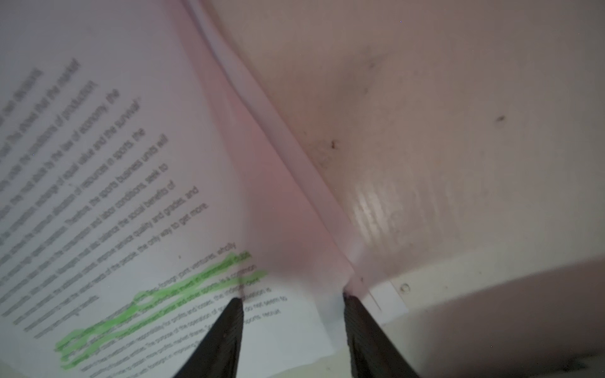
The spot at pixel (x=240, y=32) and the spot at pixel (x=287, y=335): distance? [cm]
13.0
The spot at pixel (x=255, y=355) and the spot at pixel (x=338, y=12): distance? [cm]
15.4
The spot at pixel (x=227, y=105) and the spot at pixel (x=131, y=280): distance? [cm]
9.5
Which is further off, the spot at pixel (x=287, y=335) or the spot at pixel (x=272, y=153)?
spot at pixel (x=287, y=335)
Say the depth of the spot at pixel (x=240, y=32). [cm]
6.4
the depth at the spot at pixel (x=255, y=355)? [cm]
12.2
